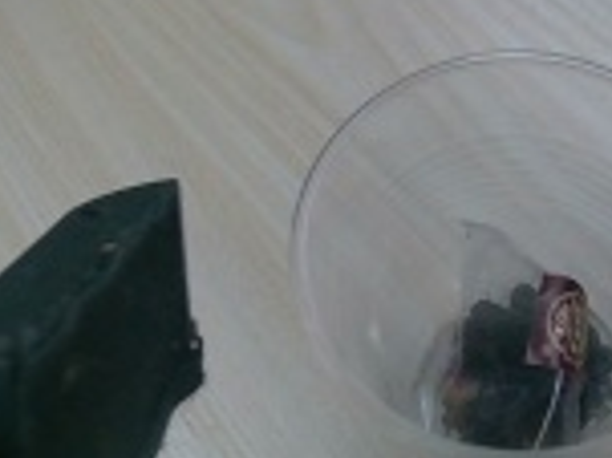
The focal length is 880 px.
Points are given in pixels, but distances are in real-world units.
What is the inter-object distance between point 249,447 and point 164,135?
0.323 feet

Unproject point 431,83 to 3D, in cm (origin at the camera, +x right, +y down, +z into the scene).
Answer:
(2.2, -2.6, 15.3)

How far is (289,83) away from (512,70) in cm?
12.9

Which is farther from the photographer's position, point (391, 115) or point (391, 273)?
point (391, 273)

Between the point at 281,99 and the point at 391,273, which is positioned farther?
the point at 281,99

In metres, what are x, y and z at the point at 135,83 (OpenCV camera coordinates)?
(-0.052, -0.046, 0.283)

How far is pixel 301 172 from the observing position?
10.09 inches

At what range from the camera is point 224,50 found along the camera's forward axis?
0.281 meters

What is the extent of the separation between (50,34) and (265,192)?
99 millimetres

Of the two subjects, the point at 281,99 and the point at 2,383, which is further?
the point at 281,99

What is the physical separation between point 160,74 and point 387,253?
134 millimetres

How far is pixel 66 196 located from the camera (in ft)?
0.880

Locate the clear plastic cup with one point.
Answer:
(516, 269)

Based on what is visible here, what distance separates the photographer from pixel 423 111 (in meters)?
0.158

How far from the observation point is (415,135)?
0.526ft

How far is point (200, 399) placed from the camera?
232 mm

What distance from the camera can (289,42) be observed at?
278mm

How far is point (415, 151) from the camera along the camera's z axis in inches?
6.43
